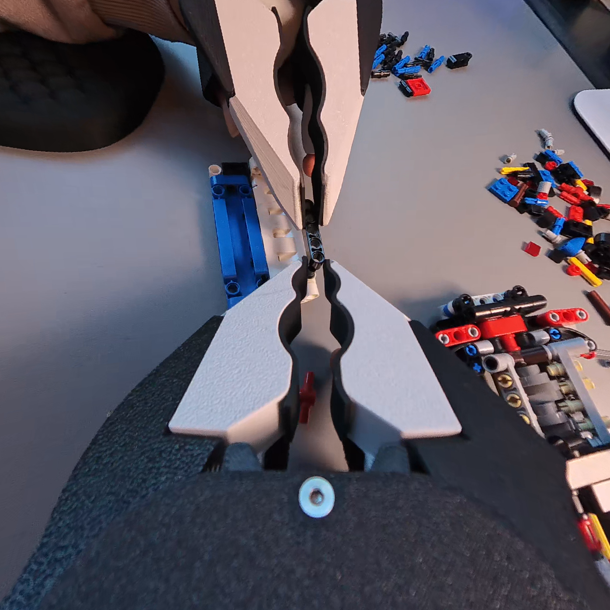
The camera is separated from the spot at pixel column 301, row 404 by fifteen centimetres.
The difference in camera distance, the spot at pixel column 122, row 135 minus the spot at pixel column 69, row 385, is five centimetres.
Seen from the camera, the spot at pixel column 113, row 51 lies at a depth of twenty centimetres.
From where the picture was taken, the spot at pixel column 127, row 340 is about fifteen centimetres away.
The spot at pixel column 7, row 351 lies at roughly fifteen centimetres from the camera.
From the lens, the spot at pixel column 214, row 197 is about eighteen centimetres away.
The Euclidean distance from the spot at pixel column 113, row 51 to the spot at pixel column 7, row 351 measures twenty centimetres.
